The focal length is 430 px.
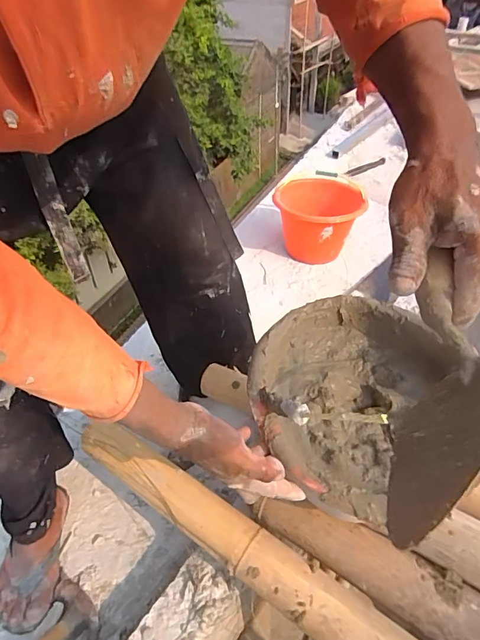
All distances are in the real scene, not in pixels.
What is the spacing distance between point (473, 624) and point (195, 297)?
0.576 m

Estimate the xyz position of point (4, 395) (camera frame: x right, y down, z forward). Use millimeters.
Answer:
(-298, 95, 545)

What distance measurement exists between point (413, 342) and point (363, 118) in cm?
203.9

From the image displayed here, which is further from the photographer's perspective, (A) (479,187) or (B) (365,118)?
(B) (365,118)

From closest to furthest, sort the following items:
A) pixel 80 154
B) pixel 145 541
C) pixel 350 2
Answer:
pixel 350 2 → pixel 80 154 → pixel 145 541

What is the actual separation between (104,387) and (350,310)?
1.282ft

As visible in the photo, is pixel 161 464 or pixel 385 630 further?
pixel 161 464

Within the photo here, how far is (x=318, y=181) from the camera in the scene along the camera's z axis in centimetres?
144.9

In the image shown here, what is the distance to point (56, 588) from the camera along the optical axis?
70.0 centimetres

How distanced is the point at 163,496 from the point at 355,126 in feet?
6.955

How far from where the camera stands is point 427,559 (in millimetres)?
577

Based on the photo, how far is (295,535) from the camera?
652 millimetres

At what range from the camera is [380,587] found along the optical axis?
57.0cm

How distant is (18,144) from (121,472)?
0.566 meters

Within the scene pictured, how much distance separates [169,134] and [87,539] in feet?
2.312

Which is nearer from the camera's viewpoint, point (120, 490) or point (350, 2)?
point (350, 2)

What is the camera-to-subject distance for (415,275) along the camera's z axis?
303 millimetres

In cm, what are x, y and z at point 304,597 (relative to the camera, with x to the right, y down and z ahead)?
(8.3, 35.9, 55.9)

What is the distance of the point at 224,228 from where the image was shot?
0.671 metres

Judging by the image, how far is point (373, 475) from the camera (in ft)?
1.496

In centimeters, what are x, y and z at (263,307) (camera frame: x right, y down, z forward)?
(6.8, -3.5, 126.0)

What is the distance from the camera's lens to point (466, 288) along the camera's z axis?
0.936ft

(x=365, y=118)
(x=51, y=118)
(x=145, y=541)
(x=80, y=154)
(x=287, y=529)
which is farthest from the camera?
(x=365, y=118)
